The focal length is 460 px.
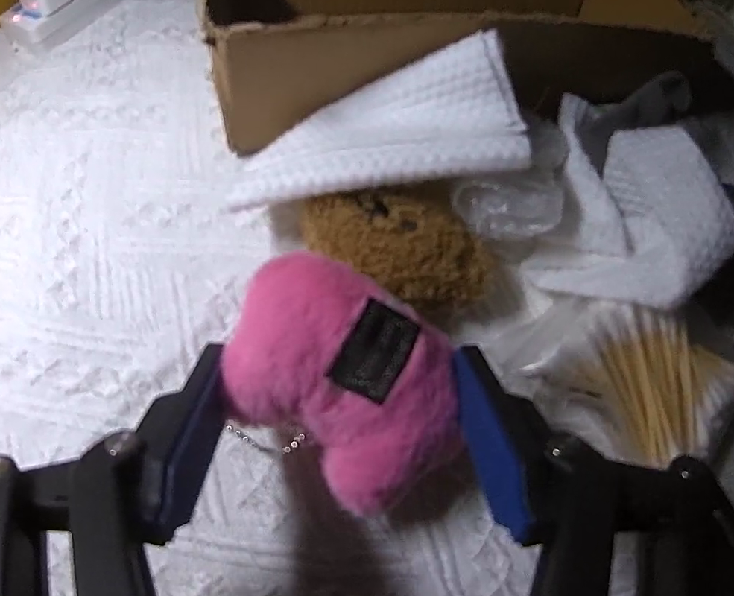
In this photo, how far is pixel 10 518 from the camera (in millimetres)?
53

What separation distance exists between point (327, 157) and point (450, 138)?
41 millimetres

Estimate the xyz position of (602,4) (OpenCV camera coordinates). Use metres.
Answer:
(0.171, -0.198, 0.240)

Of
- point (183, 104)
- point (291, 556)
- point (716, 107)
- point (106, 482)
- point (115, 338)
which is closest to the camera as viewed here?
point (106, 482)

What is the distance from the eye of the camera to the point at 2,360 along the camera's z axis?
0.14 meters

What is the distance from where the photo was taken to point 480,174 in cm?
13.9

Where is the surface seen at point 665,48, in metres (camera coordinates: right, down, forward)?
(0.148, -0.114, 0.161)

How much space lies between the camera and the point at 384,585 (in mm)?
121

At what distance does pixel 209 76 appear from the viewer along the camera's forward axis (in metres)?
0.21

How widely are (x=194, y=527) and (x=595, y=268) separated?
0.516 feet

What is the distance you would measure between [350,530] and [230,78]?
15.6cm

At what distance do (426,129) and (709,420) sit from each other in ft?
0.46

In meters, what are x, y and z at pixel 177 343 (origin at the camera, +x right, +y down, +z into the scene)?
(-0.066, 0.017, 0.150)

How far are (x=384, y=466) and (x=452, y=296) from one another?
0.198 feet

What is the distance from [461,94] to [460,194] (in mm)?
37

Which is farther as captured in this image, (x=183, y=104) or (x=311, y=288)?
(x=183, y=104)

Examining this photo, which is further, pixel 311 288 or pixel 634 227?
pixel 634 227

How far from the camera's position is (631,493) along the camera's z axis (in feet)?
0.23

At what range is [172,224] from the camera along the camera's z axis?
0.17 m

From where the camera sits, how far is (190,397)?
93 millimetres

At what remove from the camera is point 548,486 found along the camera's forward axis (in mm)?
76

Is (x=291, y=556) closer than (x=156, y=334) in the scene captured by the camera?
Yes

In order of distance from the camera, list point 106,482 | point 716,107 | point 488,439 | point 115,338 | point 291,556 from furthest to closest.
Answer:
point 716,107 > point 115,338 > point 291,556 > point 488,439 > point 106,482
